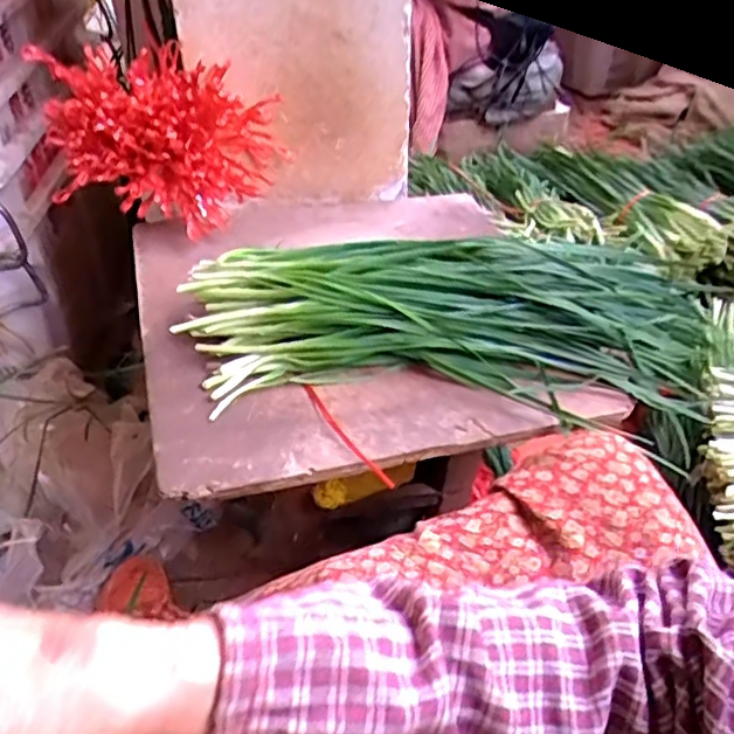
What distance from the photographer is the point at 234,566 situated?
0.986m

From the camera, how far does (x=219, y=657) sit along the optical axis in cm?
22.1

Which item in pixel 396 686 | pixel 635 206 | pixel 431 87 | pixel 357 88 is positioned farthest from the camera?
pixel 431 87

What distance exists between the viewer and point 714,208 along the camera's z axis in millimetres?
1953

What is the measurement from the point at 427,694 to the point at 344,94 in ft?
2.722

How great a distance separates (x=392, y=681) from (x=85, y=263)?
4.128 ft

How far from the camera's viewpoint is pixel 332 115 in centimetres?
94.4

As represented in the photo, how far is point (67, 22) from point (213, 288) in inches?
35.39

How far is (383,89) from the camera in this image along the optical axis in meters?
0.912

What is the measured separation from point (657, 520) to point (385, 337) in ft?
0.934

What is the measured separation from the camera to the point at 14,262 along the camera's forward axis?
3.100 feet

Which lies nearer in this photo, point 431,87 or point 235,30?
point 235,30

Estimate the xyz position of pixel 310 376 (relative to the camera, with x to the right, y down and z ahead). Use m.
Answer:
(-0.055, 0.010, 0.666)

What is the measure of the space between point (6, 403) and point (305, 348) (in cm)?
59.2

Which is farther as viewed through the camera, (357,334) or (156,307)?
(156,307)

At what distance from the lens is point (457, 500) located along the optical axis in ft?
2.796

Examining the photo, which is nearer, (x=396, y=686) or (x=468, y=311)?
(x=396, y=686)

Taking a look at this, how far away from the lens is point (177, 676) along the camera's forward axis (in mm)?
216

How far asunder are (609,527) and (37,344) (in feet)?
3.011

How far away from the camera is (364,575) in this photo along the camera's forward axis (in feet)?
1.630

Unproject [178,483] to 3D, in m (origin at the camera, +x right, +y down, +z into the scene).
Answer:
(-0.151, 0.093, 0.555)

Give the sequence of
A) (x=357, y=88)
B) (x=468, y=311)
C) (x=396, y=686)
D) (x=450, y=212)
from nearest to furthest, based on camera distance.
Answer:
(x=396, y=686)
(x=468, y=311)
(x=357, y=88)
(x=450, y=212)

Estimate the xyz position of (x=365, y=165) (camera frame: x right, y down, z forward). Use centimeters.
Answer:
(-0.3, -29.9, 102.4)
